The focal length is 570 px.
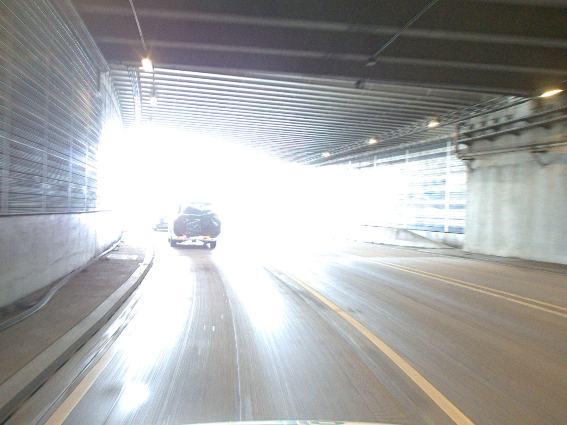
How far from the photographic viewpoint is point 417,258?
18939 mm

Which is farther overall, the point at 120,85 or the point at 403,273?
the point at 120,85

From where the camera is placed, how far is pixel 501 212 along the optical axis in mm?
19858

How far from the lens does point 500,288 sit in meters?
11.4

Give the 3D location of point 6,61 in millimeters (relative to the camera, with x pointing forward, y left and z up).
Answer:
(7609, 3734, 1945)

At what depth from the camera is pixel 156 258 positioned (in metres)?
17.5

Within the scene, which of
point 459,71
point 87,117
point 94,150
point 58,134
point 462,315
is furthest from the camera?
point 459,71

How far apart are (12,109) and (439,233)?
22.0 m

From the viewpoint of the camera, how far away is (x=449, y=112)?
70.2 ft

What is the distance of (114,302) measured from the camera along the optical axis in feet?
28.9

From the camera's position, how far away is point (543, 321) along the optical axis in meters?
8.04

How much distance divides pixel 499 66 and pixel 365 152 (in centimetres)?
2160

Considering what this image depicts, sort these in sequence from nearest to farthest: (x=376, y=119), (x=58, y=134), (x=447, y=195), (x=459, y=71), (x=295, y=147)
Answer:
(x=58, y=134), (x=459, y=71), (x=376, y=119), (x=447, y=195), (x=295, y=147)

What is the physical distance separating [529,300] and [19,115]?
8620 millimetres

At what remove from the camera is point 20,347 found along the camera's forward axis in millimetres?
5900

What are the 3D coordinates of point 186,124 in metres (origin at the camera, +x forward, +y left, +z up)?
(27.38, 4.68, 4.02)

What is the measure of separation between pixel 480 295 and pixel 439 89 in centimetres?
879

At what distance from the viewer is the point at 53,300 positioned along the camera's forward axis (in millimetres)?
8671

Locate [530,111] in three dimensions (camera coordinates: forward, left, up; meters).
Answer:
(18.49, -7.88, 3.08)

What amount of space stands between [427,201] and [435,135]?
10.2ft

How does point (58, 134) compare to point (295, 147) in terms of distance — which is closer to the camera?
point (58, 134)

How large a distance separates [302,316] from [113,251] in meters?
11.5

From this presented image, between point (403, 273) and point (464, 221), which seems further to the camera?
point (464, 221)
